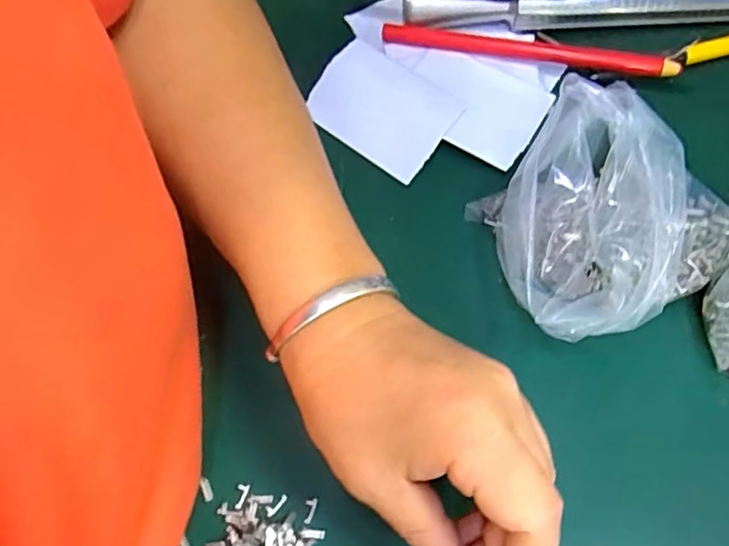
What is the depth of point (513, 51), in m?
0.315
